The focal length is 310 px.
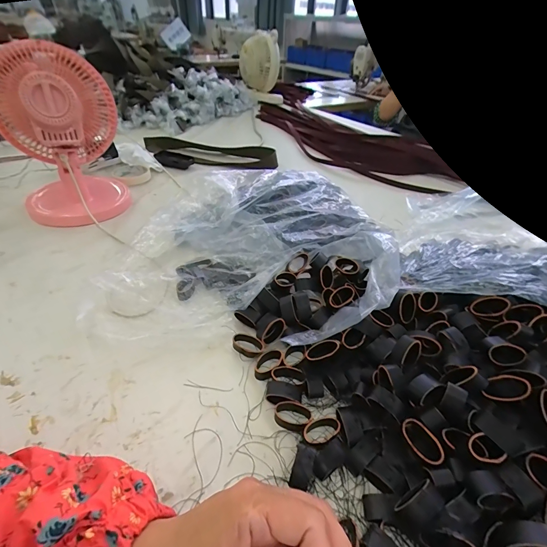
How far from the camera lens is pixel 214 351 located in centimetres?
39.8

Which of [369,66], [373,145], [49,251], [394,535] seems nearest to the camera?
[394,535]

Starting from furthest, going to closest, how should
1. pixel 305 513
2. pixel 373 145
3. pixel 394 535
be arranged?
pixel 373 145
pixel 394 535
pixel 305 513

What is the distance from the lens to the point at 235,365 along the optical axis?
38.2 cm

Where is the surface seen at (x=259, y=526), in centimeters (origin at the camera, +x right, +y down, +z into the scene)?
(-0.7, 13.7, 16.8)

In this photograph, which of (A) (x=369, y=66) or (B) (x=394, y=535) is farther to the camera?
(A) (x=369, y=66)

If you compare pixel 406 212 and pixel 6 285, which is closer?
pixel 6 285

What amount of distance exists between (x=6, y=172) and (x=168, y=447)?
0.79 metres

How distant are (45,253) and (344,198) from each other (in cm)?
56.5

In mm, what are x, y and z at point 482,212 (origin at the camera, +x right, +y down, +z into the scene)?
(471, -137, 696)

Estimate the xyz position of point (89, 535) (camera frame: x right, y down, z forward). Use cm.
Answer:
(-10.6, 15.1, 17.9)

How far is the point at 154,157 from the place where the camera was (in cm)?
82.6

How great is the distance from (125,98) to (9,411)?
1.15m

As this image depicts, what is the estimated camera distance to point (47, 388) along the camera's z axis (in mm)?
342

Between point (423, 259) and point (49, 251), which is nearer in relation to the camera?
point (423, 259)

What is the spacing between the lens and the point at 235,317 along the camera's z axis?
1.396 ft

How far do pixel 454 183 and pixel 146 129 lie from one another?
3.263 ft

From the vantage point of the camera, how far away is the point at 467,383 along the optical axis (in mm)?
301

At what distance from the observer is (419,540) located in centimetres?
23.7

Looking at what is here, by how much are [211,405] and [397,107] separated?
1.46 meters

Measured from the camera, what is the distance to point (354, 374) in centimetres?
34.7

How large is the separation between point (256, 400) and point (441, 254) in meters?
0.33

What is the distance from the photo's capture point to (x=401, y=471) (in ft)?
0.93
